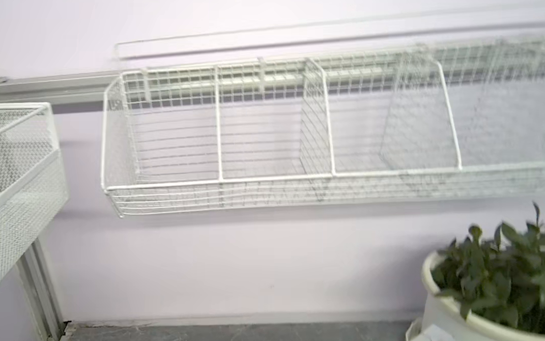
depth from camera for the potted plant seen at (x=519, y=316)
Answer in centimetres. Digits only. 41.1
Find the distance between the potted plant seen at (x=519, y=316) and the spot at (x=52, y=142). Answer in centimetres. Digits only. 51.7
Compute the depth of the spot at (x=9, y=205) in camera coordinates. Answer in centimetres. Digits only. 23.8
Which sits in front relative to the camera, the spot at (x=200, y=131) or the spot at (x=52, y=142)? spot at (x=52, y=142)
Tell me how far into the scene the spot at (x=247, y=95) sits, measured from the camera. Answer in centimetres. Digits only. 47.4
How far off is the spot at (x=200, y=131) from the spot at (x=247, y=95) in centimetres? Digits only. 7.7
